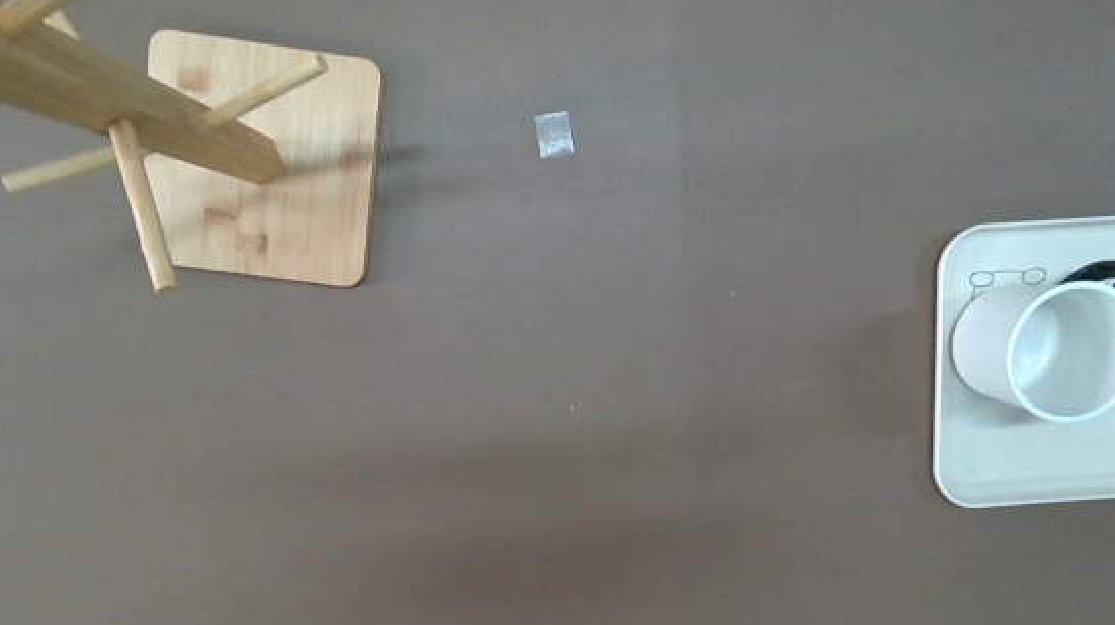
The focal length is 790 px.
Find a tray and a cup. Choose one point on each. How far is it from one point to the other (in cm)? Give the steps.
Tray: at (1000, 458), depth ~ 61.5 cm
Cup: at (1059, 350), depth ~ 60.0 cm
Difference across the image ~ 9.2 cm
Depth difference = 61.5 - 60.0 = 1.5 cm
Distance = sqrt(difference across the image**2 + depth difference**2) = sqrt(9.2**2 + 1.5**2) = 9.3 cm
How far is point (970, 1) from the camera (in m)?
0.558
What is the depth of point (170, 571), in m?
0.612
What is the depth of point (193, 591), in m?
0.616
